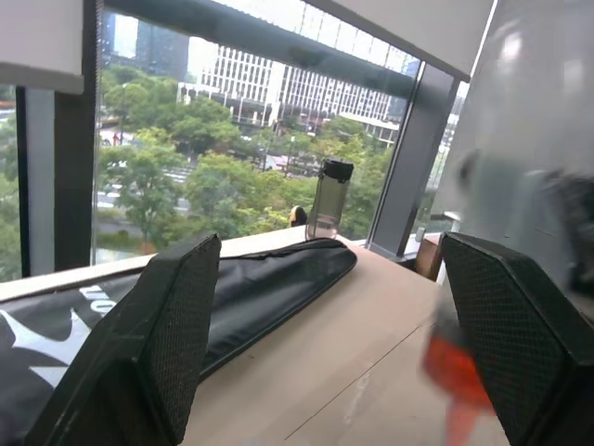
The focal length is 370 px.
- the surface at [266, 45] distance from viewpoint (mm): 976
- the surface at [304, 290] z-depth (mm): 542
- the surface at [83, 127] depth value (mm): 628
